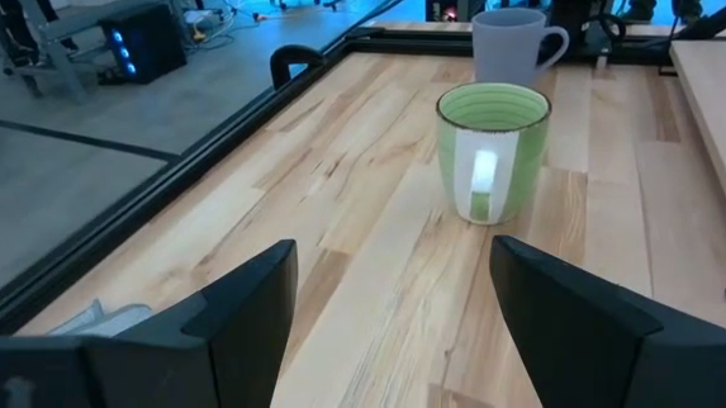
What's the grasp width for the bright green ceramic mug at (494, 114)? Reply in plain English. The real width of the bright green ceramic mug at (494, 114) is roughly 3.1 inches.
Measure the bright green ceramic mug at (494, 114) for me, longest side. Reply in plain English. Based on the photo, the length of the bright green ceramic mug at (494, 114) is estimated at 4.8 inches.
